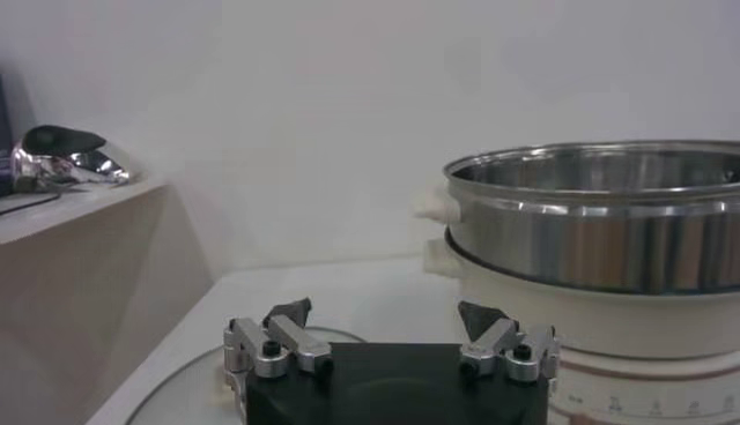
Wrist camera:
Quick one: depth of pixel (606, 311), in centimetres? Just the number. 27.5
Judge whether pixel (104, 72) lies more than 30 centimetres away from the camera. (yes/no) Yes.
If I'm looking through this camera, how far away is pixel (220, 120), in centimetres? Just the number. 69.6
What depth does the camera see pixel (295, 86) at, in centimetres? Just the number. 67.7
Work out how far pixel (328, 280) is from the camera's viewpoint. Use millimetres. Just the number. 687
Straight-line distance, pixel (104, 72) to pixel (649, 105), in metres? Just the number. 0.981
